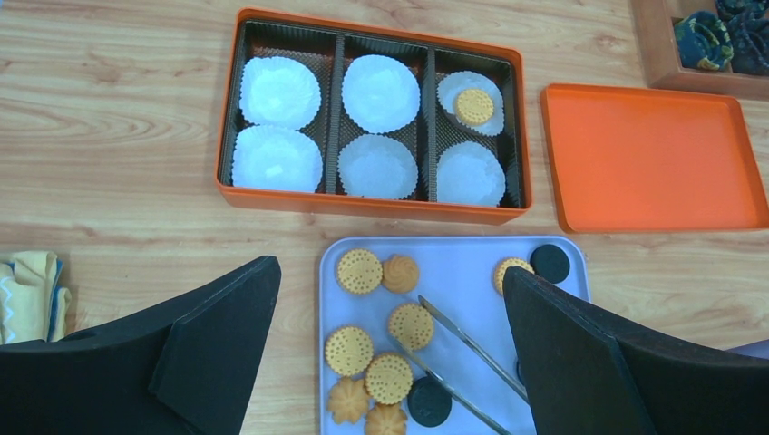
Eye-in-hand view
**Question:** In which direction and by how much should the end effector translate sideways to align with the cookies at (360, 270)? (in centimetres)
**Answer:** 3.4cm left

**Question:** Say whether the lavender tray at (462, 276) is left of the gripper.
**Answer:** no

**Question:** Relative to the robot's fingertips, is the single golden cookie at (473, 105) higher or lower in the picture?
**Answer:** higher

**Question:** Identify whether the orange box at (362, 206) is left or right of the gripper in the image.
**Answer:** left

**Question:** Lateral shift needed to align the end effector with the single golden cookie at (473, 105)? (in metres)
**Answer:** 0.092m right

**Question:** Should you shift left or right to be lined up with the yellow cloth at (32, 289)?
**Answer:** left

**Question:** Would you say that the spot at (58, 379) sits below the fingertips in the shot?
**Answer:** yes

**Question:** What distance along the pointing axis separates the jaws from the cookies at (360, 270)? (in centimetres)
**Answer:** 13.9cm

